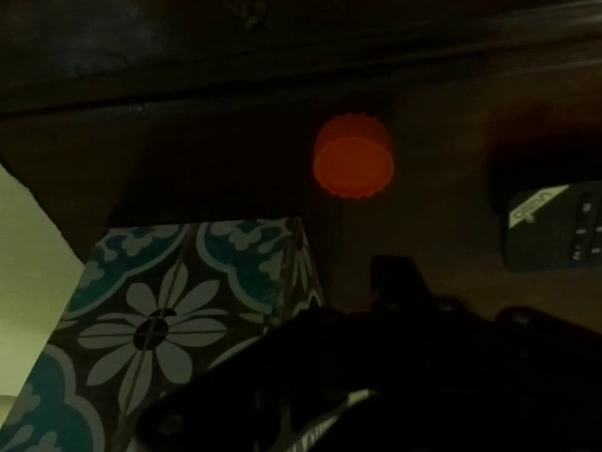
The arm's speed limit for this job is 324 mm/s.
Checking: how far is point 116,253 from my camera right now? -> ~240 millimeters
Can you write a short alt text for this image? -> A dark robot gripper over a dim wooden surface with an orange cap, a floral-patterned box and a black button device.
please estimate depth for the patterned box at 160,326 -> ~201 millimeters
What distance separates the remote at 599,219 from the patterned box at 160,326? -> ~183 millimeters
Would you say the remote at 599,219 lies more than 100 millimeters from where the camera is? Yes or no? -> yes
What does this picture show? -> A dim view of a dark wooden surface holding a bright orange cap-like object with a scalloped edge, a box with a floral tile pattern and part of a black device with buttons, with a dark gripper in the foreground.
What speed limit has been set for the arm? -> The arm's speed limit is 324 mm/s.
